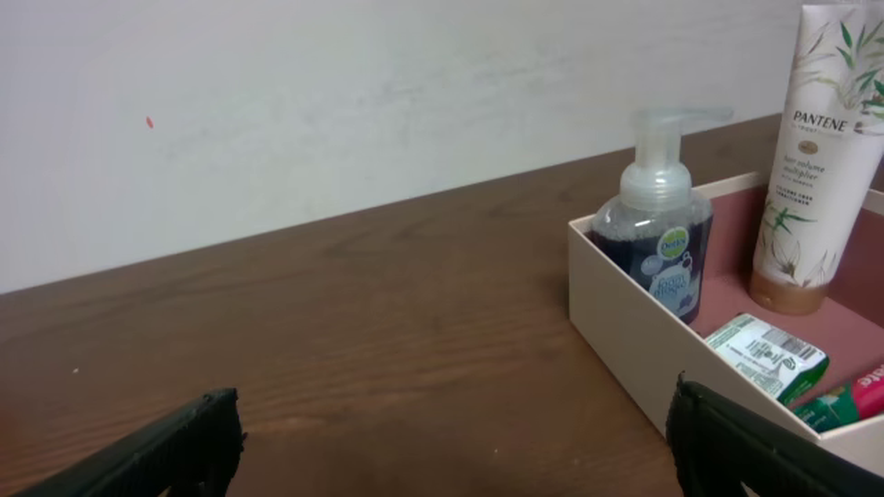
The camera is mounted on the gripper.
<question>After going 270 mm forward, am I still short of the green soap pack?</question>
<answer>No.</answer>
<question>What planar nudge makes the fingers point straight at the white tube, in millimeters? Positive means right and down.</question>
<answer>233, -11</answer>
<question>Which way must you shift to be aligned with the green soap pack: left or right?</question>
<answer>right</answer>
